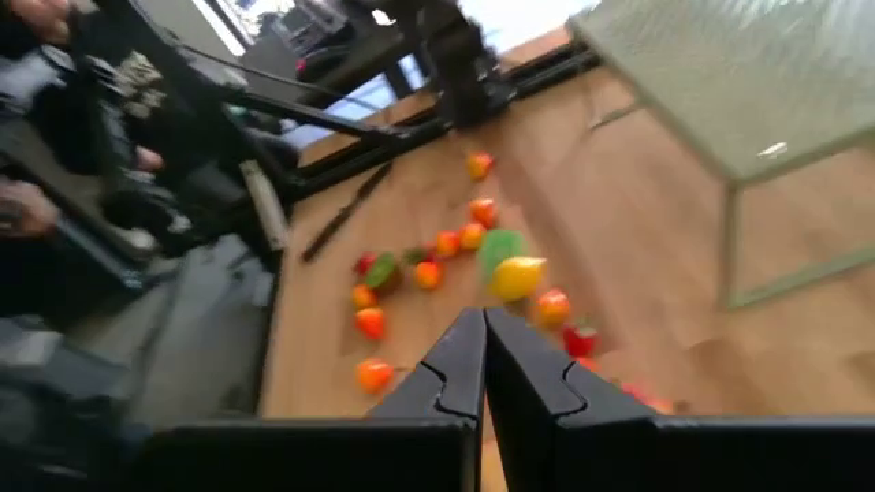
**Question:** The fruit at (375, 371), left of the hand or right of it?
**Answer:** Left

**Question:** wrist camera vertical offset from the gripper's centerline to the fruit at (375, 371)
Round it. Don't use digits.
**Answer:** Down: twenty-three centimetres

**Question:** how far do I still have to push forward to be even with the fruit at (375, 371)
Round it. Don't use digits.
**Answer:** Twenty-nine centimetres

